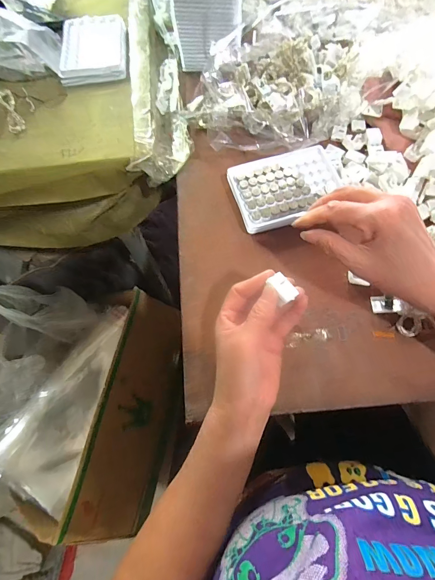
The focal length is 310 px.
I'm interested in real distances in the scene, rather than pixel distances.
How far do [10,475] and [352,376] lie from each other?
2.049 ft

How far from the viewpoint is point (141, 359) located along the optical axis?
23.63 inches

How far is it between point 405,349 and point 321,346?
87mm

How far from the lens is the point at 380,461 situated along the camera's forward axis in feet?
1.654

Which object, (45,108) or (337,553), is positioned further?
(45,108)

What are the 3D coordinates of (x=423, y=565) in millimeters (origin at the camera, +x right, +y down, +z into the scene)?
(124, 165, 187)

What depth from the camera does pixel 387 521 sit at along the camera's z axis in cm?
21.4

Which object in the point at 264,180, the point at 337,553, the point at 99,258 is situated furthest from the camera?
the point at 99,258

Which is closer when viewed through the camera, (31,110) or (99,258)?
(31,110)

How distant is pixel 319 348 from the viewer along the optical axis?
1.070ft

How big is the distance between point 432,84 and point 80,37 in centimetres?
50.3

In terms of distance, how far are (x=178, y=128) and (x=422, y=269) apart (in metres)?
0.380

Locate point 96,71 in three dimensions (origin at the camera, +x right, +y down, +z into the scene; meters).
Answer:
(-0.176, -0.317, 0.452)

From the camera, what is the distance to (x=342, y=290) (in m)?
0.351

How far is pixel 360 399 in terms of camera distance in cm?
31.3

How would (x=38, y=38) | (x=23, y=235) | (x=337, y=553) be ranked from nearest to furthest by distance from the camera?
(x=337, y=553) < (x=38, y=38) < (x=23, y=235)

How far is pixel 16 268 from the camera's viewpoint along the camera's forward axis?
3.541 feet

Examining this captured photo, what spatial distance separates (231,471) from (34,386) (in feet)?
1.658

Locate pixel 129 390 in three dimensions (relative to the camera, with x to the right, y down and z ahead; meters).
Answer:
(-0.163, 0.187, 0.576)

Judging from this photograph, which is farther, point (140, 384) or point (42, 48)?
point (140, 384)

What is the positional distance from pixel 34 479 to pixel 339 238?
66.6 centimetres

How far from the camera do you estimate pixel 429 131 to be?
0.377 metres

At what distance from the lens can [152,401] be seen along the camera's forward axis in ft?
1.980
